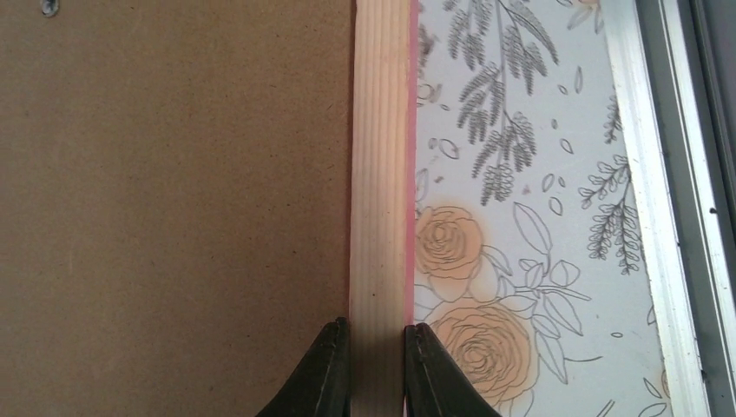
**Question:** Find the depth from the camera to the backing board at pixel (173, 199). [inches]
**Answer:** 5.6 in

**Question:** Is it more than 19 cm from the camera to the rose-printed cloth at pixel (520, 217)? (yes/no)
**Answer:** no

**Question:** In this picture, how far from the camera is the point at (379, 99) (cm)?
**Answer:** 9.6 cm

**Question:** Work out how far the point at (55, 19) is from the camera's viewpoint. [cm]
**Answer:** 16.0 cm

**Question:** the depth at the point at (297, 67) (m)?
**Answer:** 0.136 m

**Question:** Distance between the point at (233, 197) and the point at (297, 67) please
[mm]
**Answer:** 53 mm

